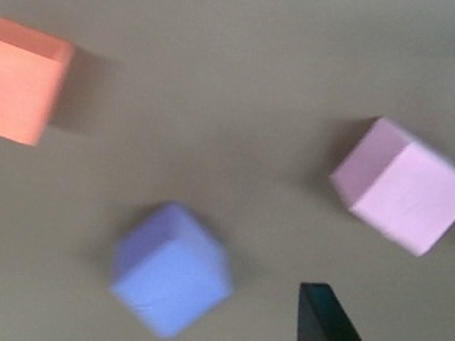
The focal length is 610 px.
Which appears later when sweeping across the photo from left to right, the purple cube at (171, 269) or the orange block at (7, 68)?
the purple cube
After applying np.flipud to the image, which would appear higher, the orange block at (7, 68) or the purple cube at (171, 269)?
the purple cube
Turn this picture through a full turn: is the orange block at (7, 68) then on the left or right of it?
left
